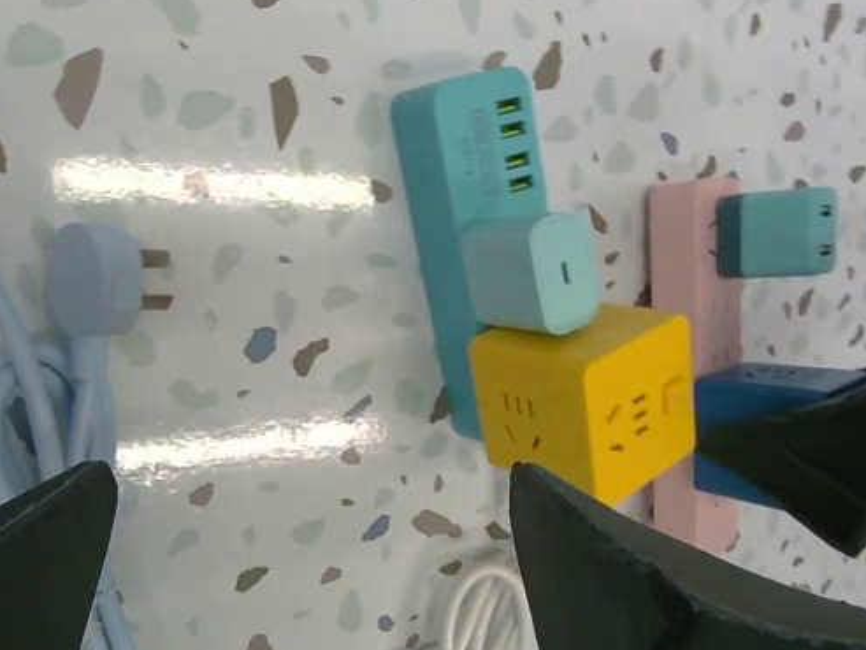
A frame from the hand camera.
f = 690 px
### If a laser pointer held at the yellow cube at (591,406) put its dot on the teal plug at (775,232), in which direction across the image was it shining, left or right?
Right.

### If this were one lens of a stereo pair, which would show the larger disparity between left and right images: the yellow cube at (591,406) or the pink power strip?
The yellow cube.

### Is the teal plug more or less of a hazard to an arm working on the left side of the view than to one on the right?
Less.

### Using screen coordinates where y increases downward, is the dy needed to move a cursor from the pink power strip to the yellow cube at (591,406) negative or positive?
Positive.

